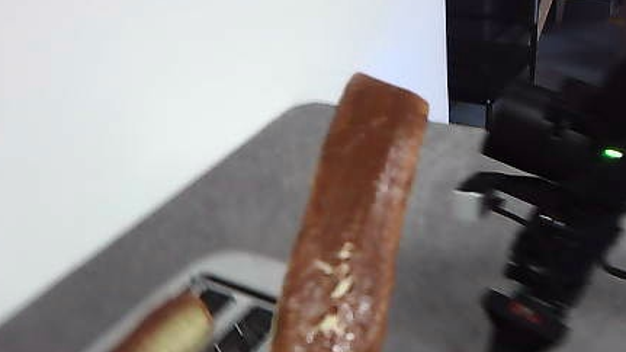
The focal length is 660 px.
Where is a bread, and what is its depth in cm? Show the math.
Position in the image: (330, 322)
Endpoints: (274, 322), (382, 341)
Apparent size = √((382 − 274)² + (341 − 322)²) = 110 px
Real size ≈ 1.6 cm
Depth = focal length × real size / apparent size = 660 × 1.6 / 110 = 9.6 cm
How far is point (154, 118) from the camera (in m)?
1.002
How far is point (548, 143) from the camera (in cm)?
46.2
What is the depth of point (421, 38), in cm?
170.5
